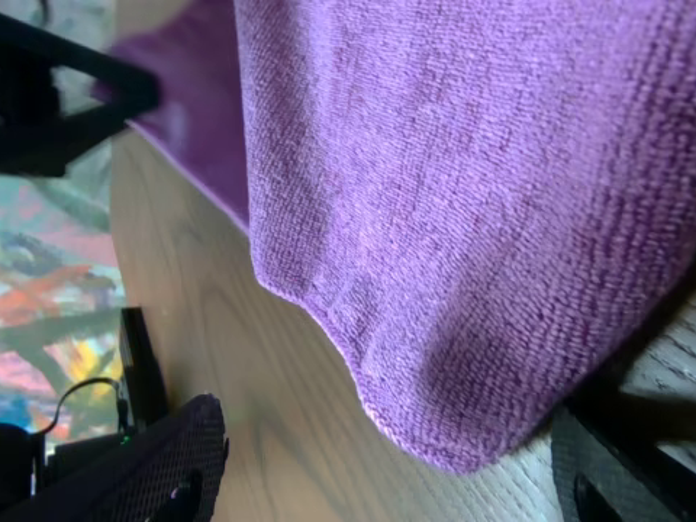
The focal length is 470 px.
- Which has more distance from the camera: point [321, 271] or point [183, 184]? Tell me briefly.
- Of point [183, 184] and point [321, 271], the more distant from the viewpoint is point [183, 184].
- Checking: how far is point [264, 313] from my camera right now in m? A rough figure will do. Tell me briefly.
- From the viewpoint of this photo, point [264, 313] is 0.24 m away.
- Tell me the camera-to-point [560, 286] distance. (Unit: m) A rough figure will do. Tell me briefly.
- Point [560, 286] has a depth from the camera of 0.08 m.
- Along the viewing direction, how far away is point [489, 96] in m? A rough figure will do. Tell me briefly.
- The range from the camera to point [489, 96] is 0.10 m.
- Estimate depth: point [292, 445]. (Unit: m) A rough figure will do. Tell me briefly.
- The z-distance from the camera to point [292, 445] is 0.21 m.
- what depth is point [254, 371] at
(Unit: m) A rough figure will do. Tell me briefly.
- Measured from the camera, point [254, 371] is 0.25 m away.
